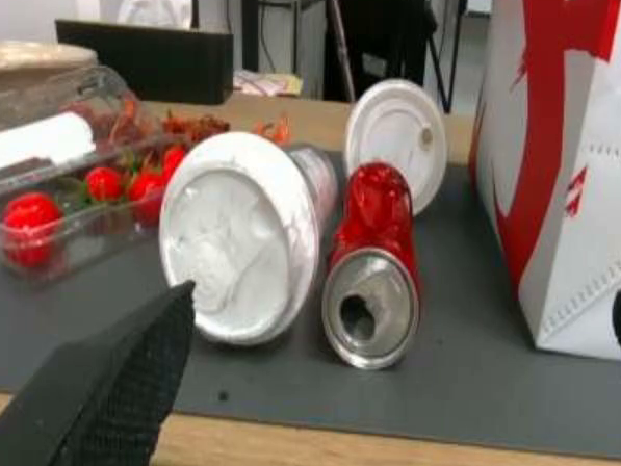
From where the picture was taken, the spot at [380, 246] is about 272 mm away.
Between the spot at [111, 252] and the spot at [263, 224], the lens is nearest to the spot at [263, 224].
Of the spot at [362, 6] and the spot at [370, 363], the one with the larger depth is the spot at [362, 6].
